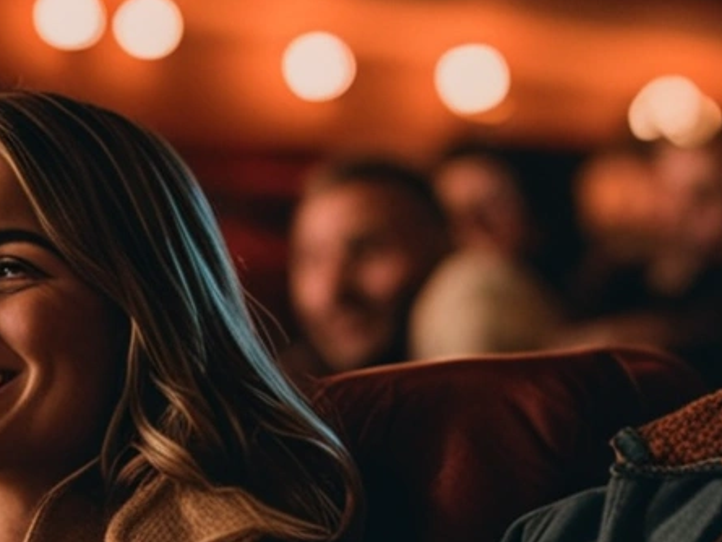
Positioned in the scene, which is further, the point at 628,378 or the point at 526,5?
the point at 526,5

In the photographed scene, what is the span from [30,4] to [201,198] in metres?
5.19

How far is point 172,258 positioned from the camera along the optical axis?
70.0 inches

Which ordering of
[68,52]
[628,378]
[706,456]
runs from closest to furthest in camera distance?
[706,456] → [628,378] → [68,52]

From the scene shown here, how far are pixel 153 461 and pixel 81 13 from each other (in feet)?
17.5

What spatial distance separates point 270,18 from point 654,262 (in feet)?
10.9

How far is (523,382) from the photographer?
185cm

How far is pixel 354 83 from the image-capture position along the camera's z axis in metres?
7.53

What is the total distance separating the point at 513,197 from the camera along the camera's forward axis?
463 cm

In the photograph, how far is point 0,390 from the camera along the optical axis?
1741mm

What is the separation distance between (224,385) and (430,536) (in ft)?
0.69

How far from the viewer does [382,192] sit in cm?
373

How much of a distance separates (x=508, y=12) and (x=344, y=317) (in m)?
4.09

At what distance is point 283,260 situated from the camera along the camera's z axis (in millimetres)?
6823

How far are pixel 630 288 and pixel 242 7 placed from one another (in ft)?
11.0

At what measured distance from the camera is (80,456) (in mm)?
1782

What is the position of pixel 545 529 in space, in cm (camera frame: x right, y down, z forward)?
(14, 20, 162)

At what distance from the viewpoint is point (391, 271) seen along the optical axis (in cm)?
366

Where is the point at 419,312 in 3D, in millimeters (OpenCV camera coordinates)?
(98, 69, 3585)

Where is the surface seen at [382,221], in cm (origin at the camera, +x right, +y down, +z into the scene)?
(4, -8, 368)

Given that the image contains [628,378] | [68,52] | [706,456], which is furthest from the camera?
[68,52]

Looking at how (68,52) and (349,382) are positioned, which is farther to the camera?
(68,52)
